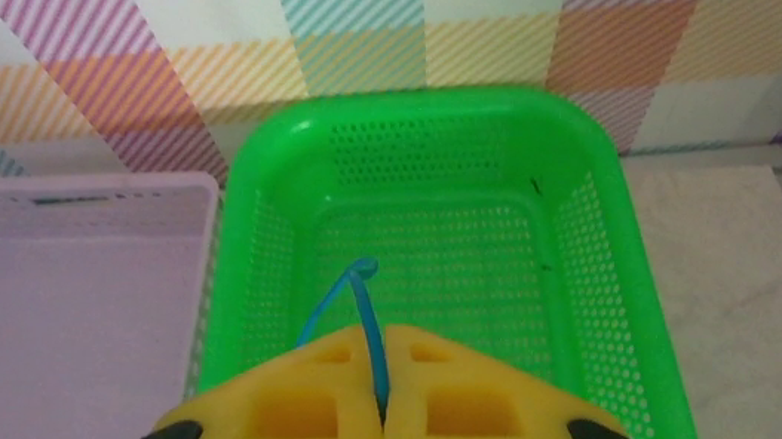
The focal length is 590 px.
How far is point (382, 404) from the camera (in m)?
0.068
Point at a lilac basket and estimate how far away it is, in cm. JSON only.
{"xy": [58, 291], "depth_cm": 47.4}
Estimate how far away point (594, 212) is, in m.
0.389
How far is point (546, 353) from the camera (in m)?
0.409
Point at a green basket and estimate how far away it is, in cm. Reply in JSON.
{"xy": [487, 199], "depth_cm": 47.7}
